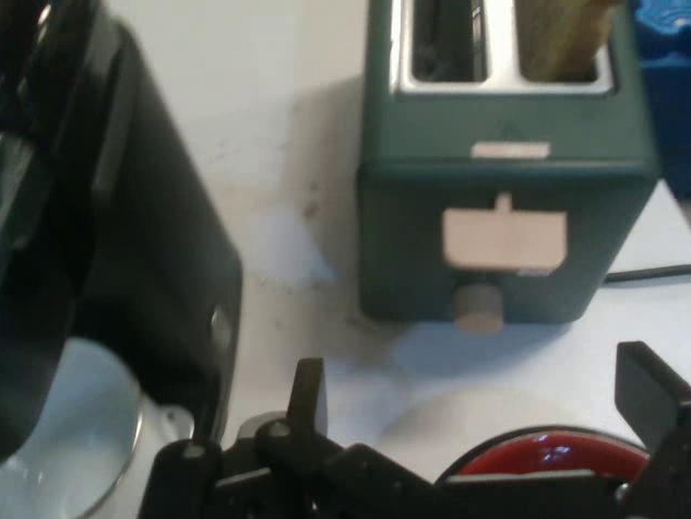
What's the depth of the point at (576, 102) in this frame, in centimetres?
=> 29.0 centimetres
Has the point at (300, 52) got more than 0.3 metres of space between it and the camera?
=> yes
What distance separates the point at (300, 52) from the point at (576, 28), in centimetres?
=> 28.6 centimetres
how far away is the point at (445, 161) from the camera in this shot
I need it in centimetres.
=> 27.9 centimetres
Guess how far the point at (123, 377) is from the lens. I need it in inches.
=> 11.7 inches
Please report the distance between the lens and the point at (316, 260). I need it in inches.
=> 17.3 inches
